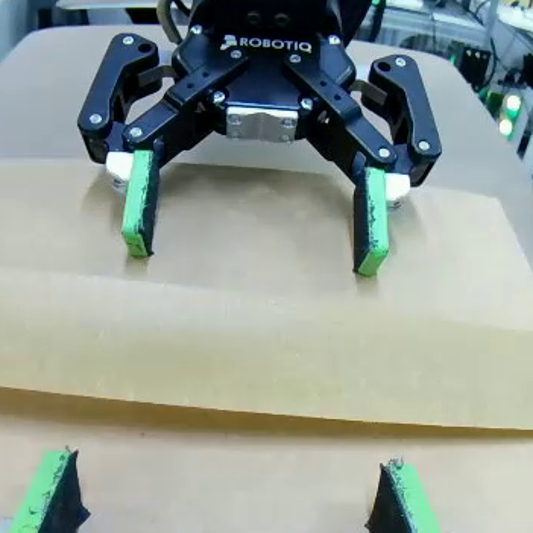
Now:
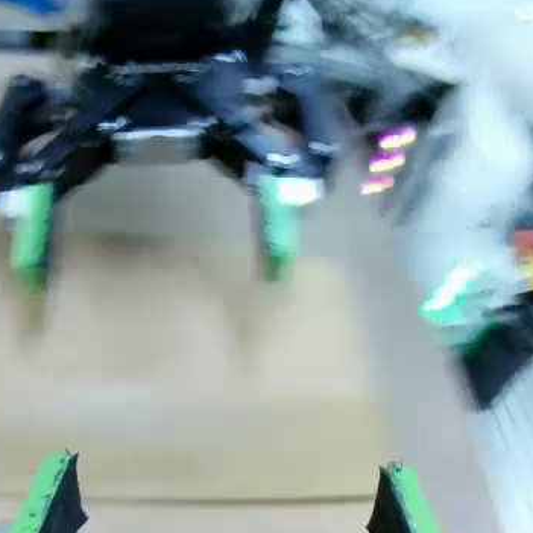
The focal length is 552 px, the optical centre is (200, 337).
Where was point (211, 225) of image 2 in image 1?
hidden
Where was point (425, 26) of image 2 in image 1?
out of view
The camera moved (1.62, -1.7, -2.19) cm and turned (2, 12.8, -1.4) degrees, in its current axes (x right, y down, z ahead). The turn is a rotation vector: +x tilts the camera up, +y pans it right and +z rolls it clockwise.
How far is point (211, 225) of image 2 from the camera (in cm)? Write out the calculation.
In image 1: hidden, so can't triangulate
Estimated depth ≈ 47.8 cm
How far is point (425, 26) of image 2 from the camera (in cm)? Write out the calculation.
In image 1: out of view, so can't triangulate
Estimated depth ≈ 150.3 cm
